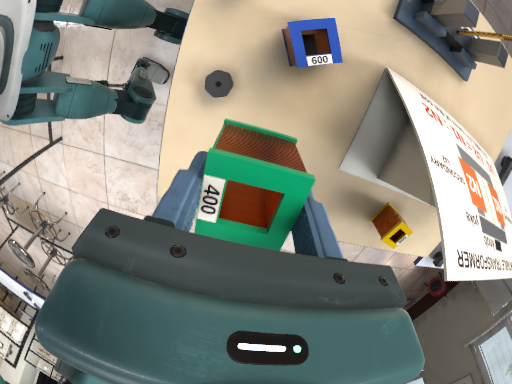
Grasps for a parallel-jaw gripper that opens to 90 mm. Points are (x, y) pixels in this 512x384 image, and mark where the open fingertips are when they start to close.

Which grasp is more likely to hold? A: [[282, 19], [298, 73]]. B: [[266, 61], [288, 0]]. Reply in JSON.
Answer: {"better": "A", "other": "slips"}

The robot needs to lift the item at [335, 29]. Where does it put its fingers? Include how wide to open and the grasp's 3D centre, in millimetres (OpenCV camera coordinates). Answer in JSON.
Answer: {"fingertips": [[304, 16], [315, 71]], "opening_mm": 75, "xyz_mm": [68, -186, 230]}

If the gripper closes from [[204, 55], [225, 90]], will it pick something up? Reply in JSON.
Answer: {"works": false, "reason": "finger_hits_object"}

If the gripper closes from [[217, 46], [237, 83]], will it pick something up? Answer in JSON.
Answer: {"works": false, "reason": "slips"}

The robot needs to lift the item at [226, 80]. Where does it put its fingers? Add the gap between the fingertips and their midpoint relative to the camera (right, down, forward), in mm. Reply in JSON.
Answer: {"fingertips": [[209, 66], [232, 100]], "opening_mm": 61, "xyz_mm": [-50, -154, 286]}

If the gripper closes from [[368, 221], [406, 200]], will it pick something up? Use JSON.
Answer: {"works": false, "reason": "slips"}

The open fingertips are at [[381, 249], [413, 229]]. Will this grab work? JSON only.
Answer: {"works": false, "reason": "misses"}

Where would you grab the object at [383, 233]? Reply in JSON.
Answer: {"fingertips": [[377, 235], [404, 215]]}

